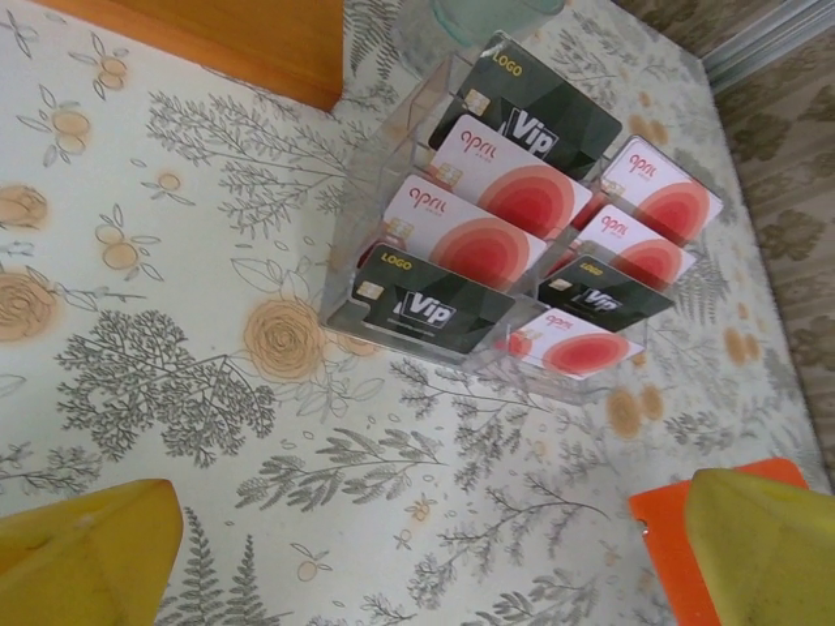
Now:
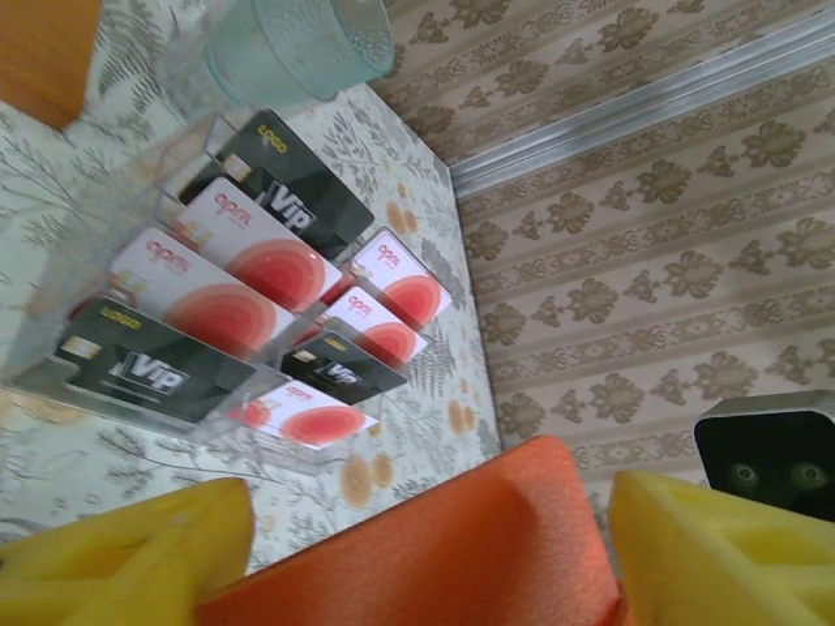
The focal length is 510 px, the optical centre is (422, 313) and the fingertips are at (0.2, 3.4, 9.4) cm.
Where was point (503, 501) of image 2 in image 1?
out of view
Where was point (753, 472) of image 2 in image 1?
out of view
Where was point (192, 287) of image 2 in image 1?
[450, 226]
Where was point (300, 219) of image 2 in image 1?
[543, 143]
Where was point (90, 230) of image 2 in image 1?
[362, 192]
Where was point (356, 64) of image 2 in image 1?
out of view
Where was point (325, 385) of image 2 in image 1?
[584, 313]
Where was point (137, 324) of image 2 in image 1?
[410, 265]
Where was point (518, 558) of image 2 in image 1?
out of view
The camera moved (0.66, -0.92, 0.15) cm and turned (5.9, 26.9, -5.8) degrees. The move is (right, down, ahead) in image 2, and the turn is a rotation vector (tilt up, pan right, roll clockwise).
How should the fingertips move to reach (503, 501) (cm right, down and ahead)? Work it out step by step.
Match in image 1: out of view, so can't triangulate
Estimated depth ≈ 9.2 cm
Right of the camera = (x - centre x) · depth / focal length = (503 - 422) · 9.2 / 510 = 1.5 cm
Down from the camera = (y - centre y) · depth / focal length = (501 - 313) · 9.2 / 510 = 3.4 cm
Offset = (right, down, depth) - fingertips = (1.5, 3.4, 9.2) - (0.2, 3.4, 9.4) = (1.3, 0.0, -0.2) cm
If I closed now, would that point be between the fingertips? yes
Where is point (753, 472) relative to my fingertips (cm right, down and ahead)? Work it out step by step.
Match in image 1: out of view, so can't triangulate
Estimated depth ≈ 16.0 cm
Right of the camera ≈ 10.5 cm
Down from the camera ≈ 5.1 cm
Offset = (right, down, depth) - fingertips = (10.5, 5.1, 16.0) - (0.2, 3.4, 9.4) = (10.3, 1.7, 6.6) cm
If I closed now, would that point be between the fingertips? no
